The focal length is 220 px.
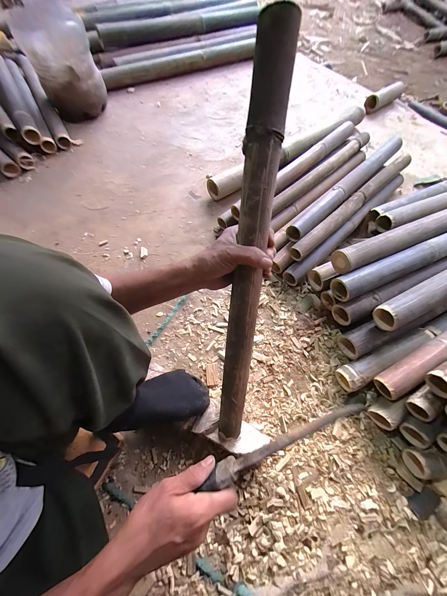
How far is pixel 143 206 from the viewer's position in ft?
2.677

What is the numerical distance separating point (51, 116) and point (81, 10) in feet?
3.166

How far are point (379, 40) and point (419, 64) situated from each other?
39.2 centimetres

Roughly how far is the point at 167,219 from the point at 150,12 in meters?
1.207

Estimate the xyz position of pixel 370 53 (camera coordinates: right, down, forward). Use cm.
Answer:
(114.0, -189.2, 175.0)

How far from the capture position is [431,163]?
0.943 metres

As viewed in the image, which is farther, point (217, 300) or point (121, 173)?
point (121, 173)

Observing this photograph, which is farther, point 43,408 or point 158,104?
point 158,104

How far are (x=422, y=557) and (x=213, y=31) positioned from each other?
7.169 feet

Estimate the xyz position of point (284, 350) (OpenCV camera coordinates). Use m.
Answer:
(0.167, 0.145, 0.610)

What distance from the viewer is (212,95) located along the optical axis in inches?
44.59

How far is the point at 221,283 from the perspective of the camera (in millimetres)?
376

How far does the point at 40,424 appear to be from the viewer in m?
0.167

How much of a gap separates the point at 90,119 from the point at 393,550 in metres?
1.717

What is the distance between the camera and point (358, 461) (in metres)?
0.502

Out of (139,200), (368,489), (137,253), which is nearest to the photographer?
(368,489)

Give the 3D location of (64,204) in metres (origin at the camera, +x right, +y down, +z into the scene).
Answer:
(-0.552, -0.325, 0.792)

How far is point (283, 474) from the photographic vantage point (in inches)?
19.38

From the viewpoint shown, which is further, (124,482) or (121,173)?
(121,173)

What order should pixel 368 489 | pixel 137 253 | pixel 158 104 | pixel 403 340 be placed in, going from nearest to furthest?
pixel 368 489 → pixel 403 340 → pixel 137 253 → pixel 158 104

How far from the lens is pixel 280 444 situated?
0.929 ft

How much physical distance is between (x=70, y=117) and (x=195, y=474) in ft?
4.560

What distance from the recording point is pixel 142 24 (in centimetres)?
122.2
